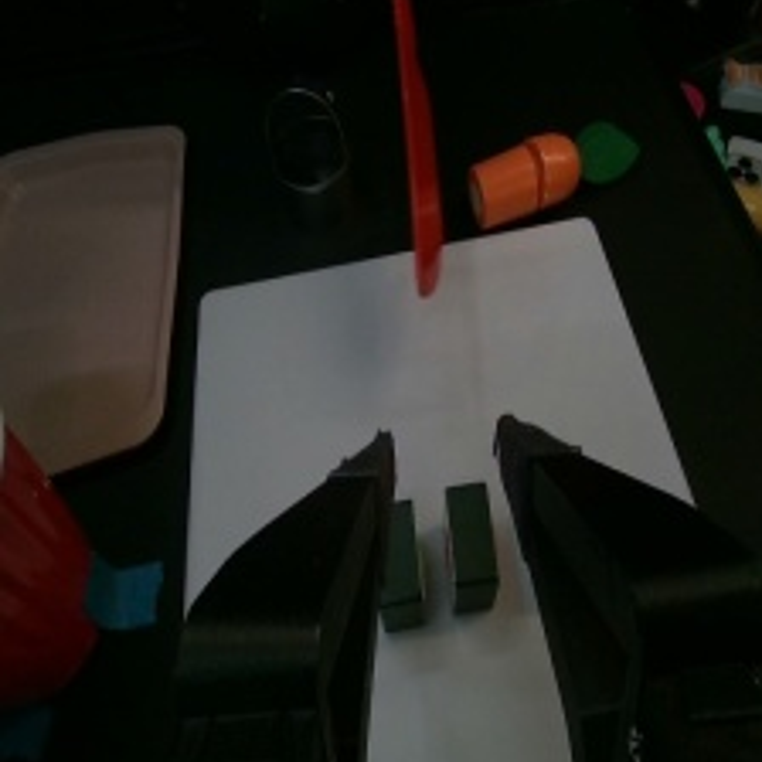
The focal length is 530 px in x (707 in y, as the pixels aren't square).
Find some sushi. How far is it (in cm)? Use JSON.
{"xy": [474, 539], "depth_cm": 23.4}
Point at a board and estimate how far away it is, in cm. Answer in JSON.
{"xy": [515, 335], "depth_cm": 32.1}
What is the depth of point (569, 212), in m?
0.365
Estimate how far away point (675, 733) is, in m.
0.066
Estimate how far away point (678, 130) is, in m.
0.397
